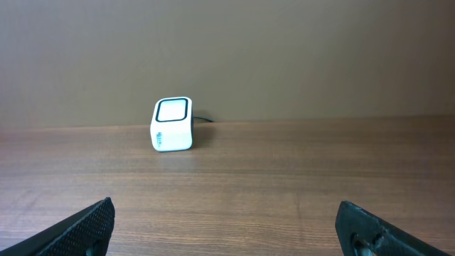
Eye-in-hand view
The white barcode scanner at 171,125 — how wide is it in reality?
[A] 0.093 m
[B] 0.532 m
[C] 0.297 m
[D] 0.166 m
A
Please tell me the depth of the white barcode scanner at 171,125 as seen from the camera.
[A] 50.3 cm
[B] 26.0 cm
A
